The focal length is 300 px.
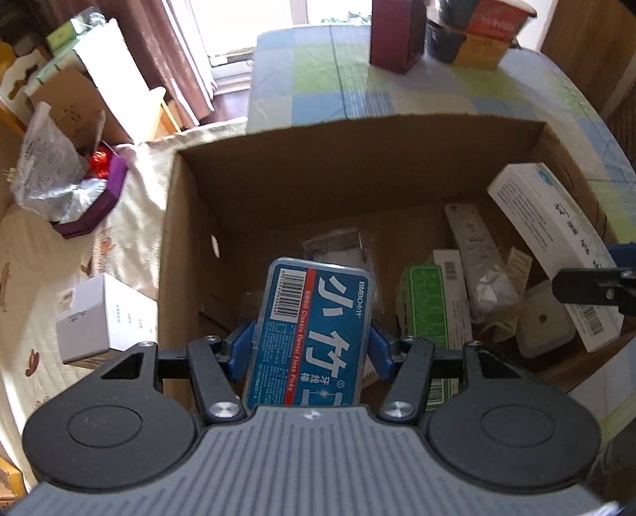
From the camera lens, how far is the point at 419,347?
0.095 meters

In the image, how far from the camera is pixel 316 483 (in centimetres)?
4.0

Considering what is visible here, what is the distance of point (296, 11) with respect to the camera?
4.120 feet

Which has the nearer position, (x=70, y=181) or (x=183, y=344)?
(x=183, y=344)

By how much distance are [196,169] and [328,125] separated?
0.340 ft

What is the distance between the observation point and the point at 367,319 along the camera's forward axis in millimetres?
135

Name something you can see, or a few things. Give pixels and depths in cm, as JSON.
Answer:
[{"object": "remote", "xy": [472, 246], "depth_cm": 24.3}, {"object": "open cardboard box", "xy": [191, 222], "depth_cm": 19.0}, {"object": "table", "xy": [318, 79], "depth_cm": 41.5}, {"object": "blue floss-pick case", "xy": [313, 329], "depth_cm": 13.2}]

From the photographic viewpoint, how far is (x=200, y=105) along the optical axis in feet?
4.566

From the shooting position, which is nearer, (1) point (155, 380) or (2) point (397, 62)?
(1) point (155, 380)

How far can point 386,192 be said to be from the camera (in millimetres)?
277

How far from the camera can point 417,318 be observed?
0.205 metres

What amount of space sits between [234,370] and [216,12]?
1.868 m

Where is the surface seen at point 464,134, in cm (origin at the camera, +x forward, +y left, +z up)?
(21.4, -13.0, 10.2)

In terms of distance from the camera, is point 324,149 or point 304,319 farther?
point 324,149

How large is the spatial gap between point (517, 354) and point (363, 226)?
0.212 m

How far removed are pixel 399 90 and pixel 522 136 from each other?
24.3 centimetres

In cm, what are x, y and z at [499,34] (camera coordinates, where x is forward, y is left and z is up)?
(33.3, -33.1, 38.8)

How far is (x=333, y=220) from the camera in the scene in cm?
30.5
